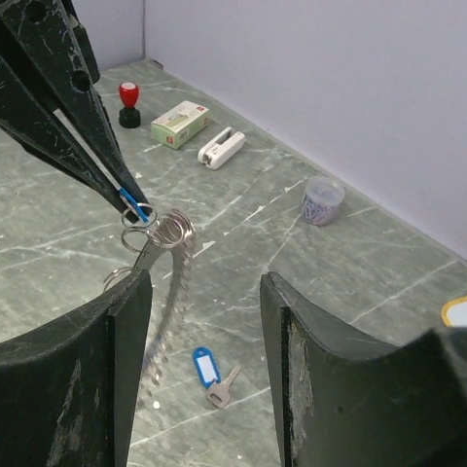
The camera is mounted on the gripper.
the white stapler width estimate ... 0.046 m.
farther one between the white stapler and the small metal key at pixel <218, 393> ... The white stapler.
